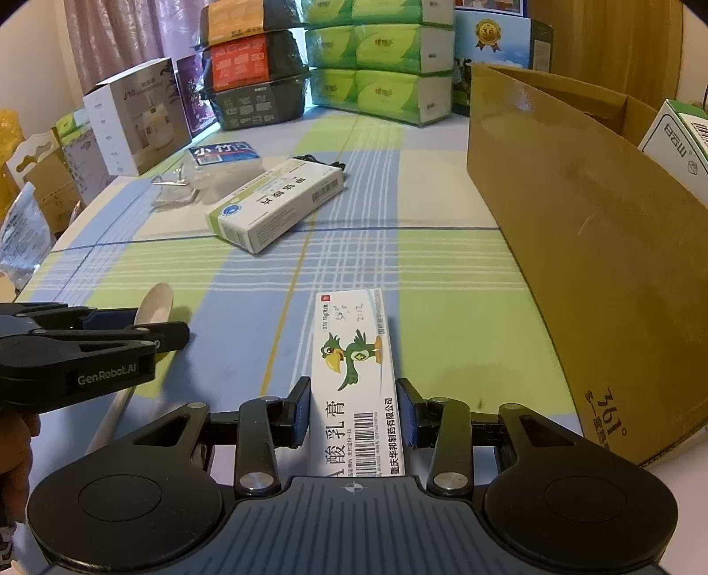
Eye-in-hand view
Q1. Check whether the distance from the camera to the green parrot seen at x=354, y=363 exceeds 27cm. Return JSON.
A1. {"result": false}

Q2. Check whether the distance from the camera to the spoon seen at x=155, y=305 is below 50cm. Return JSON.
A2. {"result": true}

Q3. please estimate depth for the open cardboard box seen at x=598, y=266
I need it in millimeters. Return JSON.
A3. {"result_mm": 126}

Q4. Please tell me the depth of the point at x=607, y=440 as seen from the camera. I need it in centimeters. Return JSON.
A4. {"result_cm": 11.4}

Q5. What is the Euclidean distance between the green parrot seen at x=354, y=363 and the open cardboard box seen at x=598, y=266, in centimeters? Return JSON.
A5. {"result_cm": 12.4}

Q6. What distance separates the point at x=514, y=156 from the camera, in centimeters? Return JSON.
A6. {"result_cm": 20.3}

